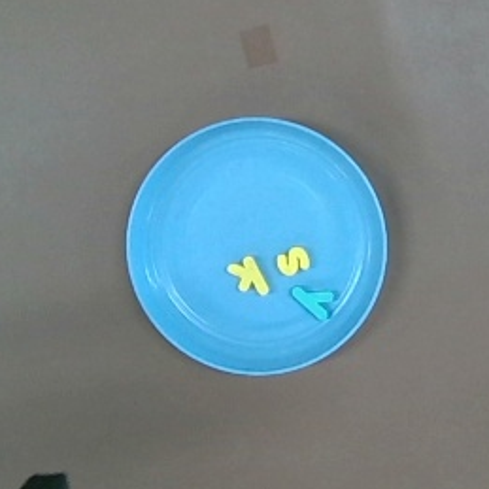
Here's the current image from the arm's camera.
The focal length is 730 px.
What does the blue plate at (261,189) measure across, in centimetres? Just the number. 19.7
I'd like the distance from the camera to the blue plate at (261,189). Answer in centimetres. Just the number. 56.9
